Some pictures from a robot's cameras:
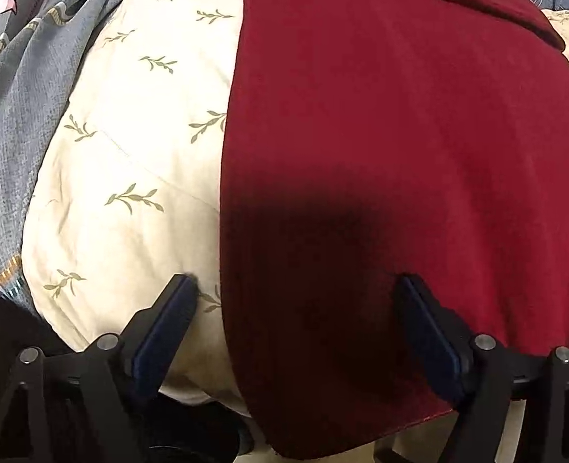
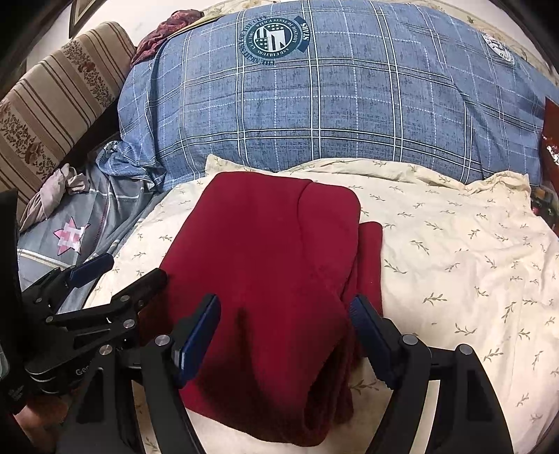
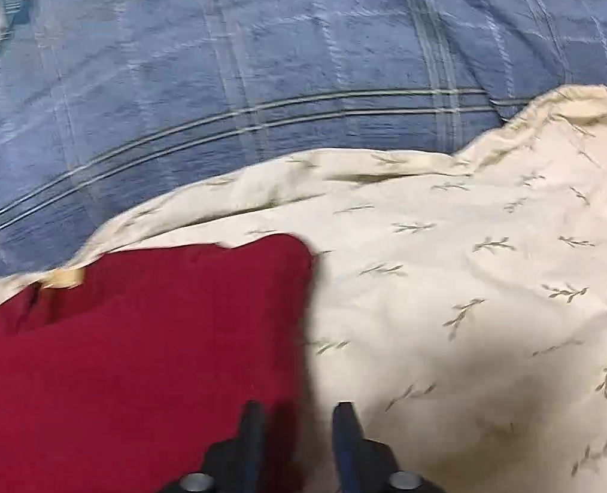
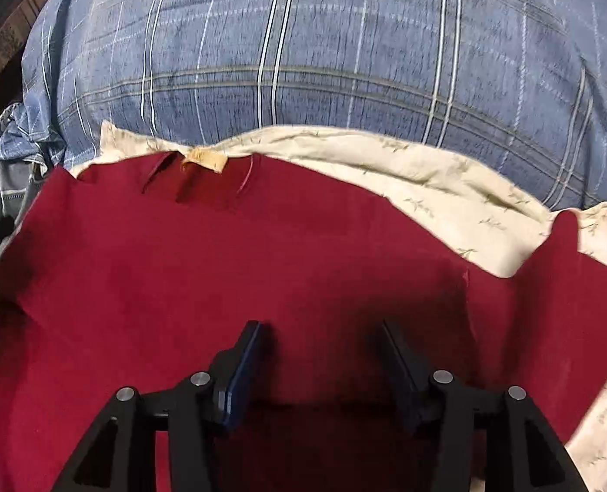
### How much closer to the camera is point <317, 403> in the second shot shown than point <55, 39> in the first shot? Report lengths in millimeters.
55 mm

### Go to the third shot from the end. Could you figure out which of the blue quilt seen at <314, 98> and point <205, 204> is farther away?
The blue quilt seen at <314, 98>

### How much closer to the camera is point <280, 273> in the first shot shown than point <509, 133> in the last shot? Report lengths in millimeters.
63 mm

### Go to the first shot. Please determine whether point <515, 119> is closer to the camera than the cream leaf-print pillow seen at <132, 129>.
No

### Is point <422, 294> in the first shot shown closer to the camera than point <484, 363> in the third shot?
Yes

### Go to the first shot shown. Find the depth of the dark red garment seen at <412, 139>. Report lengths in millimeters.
133 mm

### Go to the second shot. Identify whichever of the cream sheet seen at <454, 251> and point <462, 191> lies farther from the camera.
Point <462, 191>

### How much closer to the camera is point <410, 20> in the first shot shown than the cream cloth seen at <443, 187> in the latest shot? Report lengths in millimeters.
48 mm

